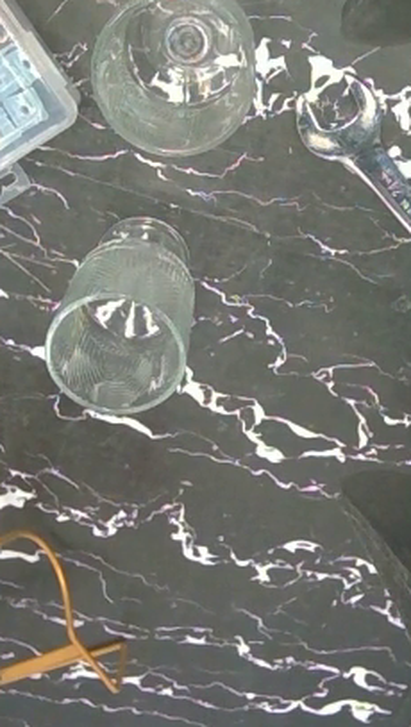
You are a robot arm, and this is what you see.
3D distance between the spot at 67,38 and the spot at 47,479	0.306 metres
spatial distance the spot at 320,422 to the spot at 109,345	0.175 metres
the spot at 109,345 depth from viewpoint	0.428 metres
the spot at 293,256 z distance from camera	0.469 metres
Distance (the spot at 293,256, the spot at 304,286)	0.022 metres
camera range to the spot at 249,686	0.680 metres
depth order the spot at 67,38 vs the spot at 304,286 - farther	The spot at 304,286
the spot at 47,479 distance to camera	0.570 metres
